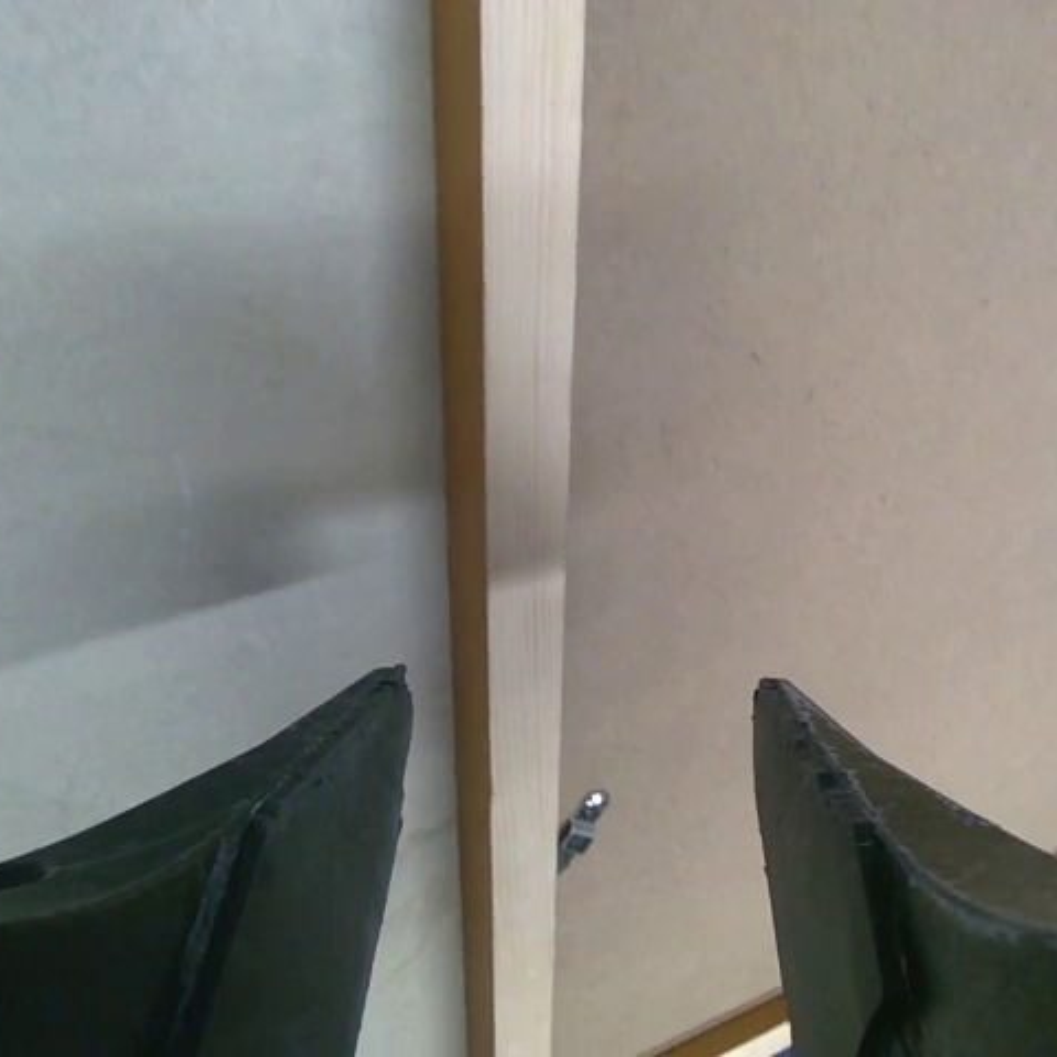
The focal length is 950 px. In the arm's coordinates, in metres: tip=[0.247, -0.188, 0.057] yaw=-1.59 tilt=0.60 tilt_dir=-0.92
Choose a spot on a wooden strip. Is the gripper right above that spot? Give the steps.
Wooden strip: pixel (505, 351)
Where the gripper would land: (507, 598)
Offset right in the image: about 0.001 m
Offset up in the image: about 0.046 m
Image right, in the arm's axes = (cos(yaw), sin(yaw)) = (cos(-1.59), sin(-1.59)) = (-0.019, -1.000)
Image up, in the arm's axes = (-sin(yaw), cos(yaw)) = (1.000, -0.019)
Move = offset right * image right + offset up * image up = 0.001 * (-0.019, -1.000) + 0.046 * (1.000, -0.019) = (0.046, -0.002) m
Goal = tip + move = (0.247, -0.188) + (0.046, -0.002) = (0.293, -0.190) m
Length of the move = sqrt(0.046^2 + (-0.002)^2) = 0.046 m
Lined up (within 0.02 m)? 0.046 >= 0.02, so no
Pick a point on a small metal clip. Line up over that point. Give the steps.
Small metal clip: pixel (575, 831)
Where the gripper would land: (507, 598)
Offset right in the image: about 0.020 m
Offset up in the image: about -0.080 m
Image right, in the arm's axes = (cos(yaw), sin(yaw)) = (cos(-1.59), sin(-1.59)) = (-0.019, -1.000)
Image up, in the arm's axes = (-sin(yaw), cos(yaw)) = (1.000, -0.019)
Move = offset right * image right + offset up * image up = 0.020 * (-0.019, -1.000) + (-0.080) * (1.000, -0.019) = (-0.080, -0.018) m
Goal = tip + move = (0.247, -0.188) + (-0.080, -0.018) = (0.167, -0.206) m
Length of the move = sqrt((-0.080)^2 + (-0.018)^2) = 0.082 m
Lined up to begin with (within 0.02 m)? 0.082 >= 0.02, so no
